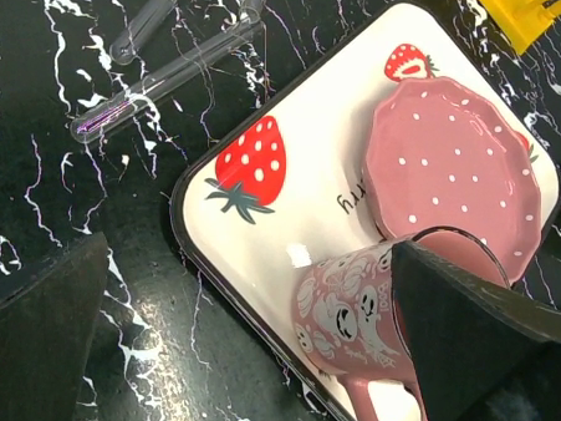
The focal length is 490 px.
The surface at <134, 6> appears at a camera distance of 36.2 cm.
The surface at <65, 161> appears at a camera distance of 31.2 cm.
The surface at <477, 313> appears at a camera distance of 9.7 cm.
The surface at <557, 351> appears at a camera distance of 7.3 cm.
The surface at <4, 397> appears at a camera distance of 8.5 cm.
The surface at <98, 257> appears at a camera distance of 13.6 cm.
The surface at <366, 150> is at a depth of 39.1 cm.
